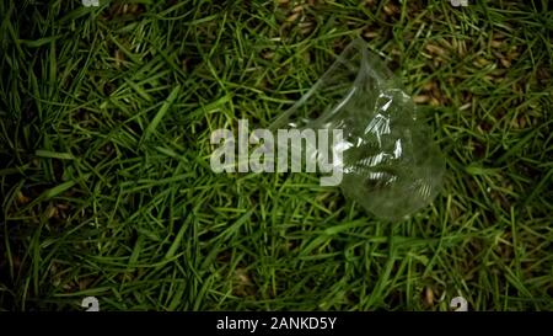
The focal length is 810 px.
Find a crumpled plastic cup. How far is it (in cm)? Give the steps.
Position in the image: (372, 134)
Opposite edges: (329, 68), (419, 208)
Size in pixels = √((419 - 329)² + (208 - 68)²) = 166 px
Real size ≈ 9.5 cm
Depth = focal length · real size / size in pixels = 810 · 9.5 / 166 = 46.4 cm
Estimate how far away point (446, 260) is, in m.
0.46
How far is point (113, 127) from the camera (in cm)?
45.7
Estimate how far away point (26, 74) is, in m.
0.46
